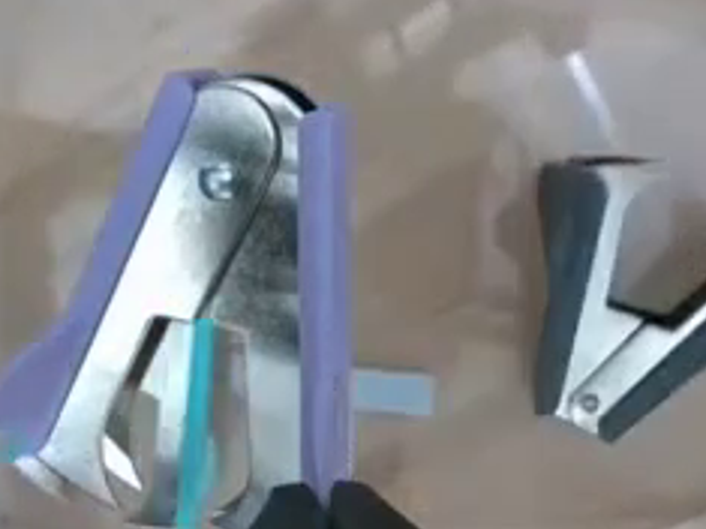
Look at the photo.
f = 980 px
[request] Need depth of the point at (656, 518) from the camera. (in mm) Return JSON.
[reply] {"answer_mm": 223}
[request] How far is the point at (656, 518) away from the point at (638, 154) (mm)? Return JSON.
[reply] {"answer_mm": 80}
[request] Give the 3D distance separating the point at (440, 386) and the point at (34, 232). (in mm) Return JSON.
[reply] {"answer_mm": 99}
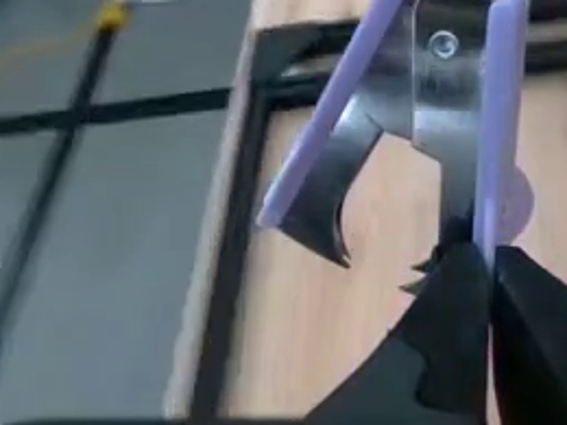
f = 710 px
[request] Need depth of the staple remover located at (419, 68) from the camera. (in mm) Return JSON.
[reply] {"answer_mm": 98}
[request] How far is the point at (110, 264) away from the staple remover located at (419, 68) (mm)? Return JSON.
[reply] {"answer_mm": 1681}
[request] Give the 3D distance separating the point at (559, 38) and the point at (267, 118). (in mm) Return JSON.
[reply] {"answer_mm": 245}
